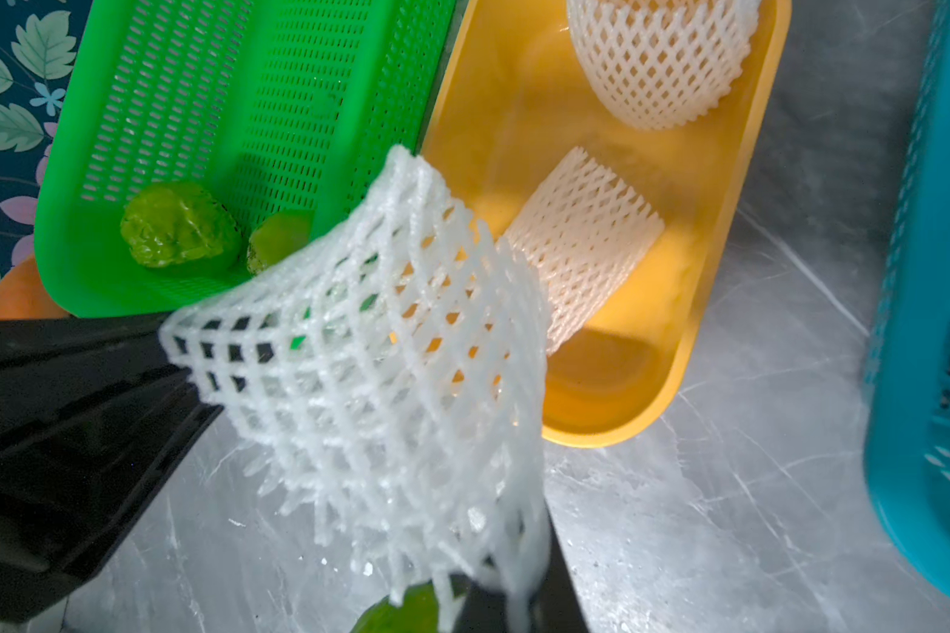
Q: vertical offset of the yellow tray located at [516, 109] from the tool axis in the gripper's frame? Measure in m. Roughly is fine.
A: Move the gripper 0.06 metres up.
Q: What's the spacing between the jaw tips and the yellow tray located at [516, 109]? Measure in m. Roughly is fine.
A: That's about 0.25 metres.
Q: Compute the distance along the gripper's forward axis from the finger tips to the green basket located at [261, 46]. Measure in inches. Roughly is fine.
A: The green basket located at [261, 46]: 14 inches.
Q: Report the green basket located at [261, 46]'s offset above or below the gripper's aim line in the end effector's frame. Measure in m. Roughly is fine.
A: The gripper should go 0.10 metres up.
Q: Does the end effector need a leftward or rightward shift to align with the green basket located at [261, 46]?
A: That's left.
